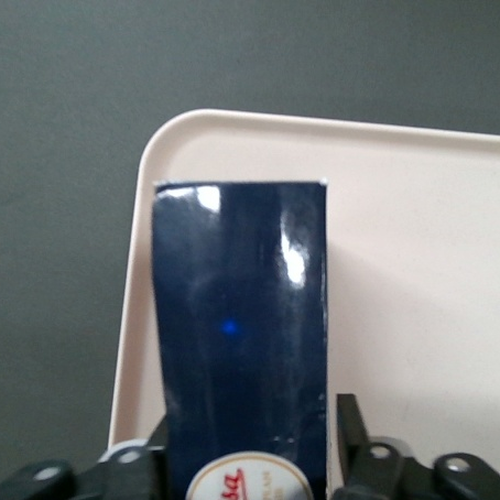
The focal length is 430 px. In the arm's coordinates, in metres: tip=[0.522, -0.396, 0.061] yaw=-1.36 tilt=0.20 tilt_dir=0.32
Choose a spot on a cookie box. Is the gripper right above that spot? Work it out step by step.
Cookie box: pixel (240, 319)
Where the gripper would land: (261, 406)
Gap right in the picture ~ 0.001 m
Gap up in the picture ~ 0.038 m
Picture right, in the arm's axes = (cos(yaw), sin(yaw)) = (cos(-1.36), sin(-1.36)) = (0.209, -0.978)
Picture up, in the arm's axes = (-sin(yaw), cos(yaw)) = (0.978, 0.209)
Move = gap right * picture right + gap up * picture up = 0.001 * (0.209, -0.978) + 0.038 * (0.978, 0.209) = (0.037, 0.007) m
New position = tip + move = (0.522, -0.396) + (0.037, 0.007) = (0.559, -0.389) m
Length of the move = sqrt(0.037**2 + 0.007**2) = 0.038 m
Lined up (within 0.02 m)? 0.038 >= 0.02, so no
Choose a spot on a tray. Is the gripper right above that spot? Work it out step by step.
Tray: pixel (466, 276)
Where the gripper would land: (261, 406)
Gap right in the picture ~ 0.097 m
Gap up in the picture ~ 0.050 m
Picture right, in the arm's axes = (cos(yaw), sin(yaw)) = (cos(-1.36), sin(-1.36)) = (0.209, -0.978)
Picture up, in the arm's axes = (-sin(yaw), cos(yaw)) = (0.978, 0.209)
Move = gap right * picture right + gap up * picture up = 0.097 * (0.209, -0.978) + 0.050 * (0.978, 0.209) = (0.069, -0.084) m
New position = tip + move = (0.522, -0.396) + (0.069, -0.084) = (0.591, -0.480) m
Length of the move = sqrt(0.069**2 + (-0.084)**2) = 0.109 m
Lined up (within 0.02 m)? 0.109 >= 0.02, so no
